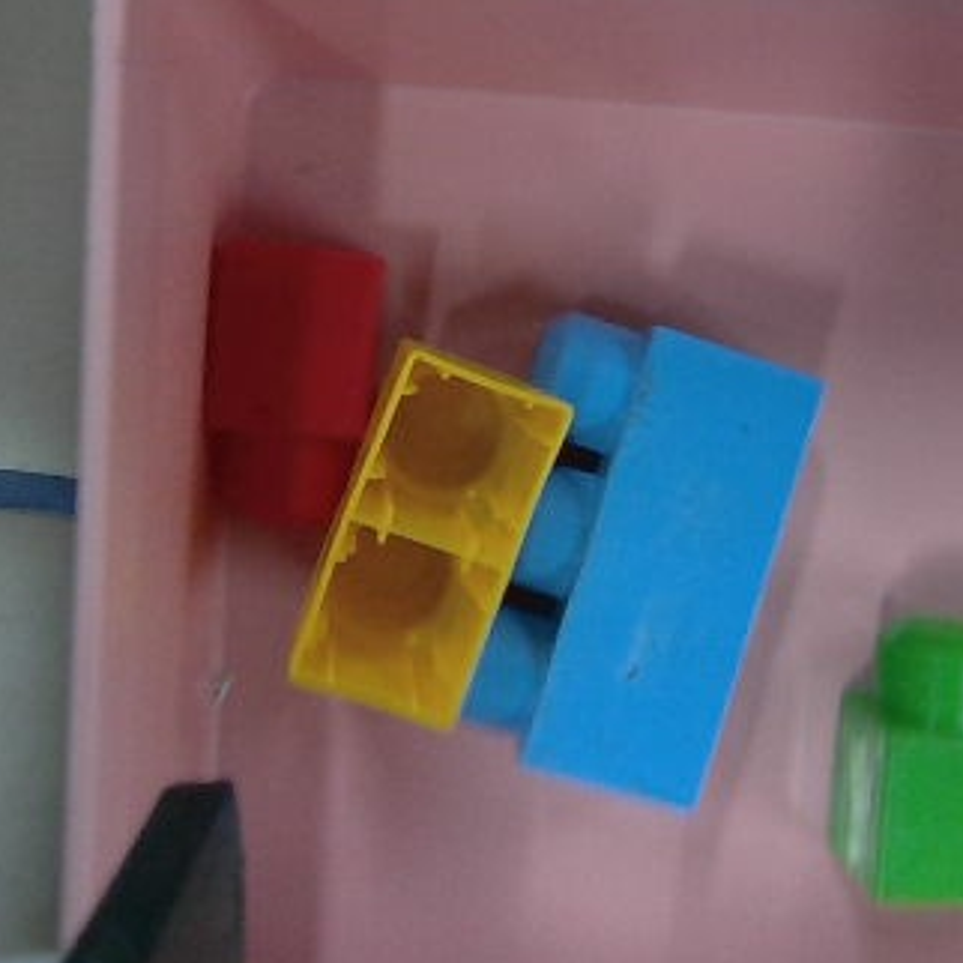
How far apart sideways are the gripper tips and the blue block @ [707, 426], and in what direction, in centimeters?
Right: 1.8 centimeters
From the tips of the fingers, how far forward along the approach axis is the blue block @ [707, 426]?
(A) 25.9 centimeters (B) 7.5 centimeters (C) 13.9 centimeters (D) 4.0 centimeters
(C) 13.9 centimeters
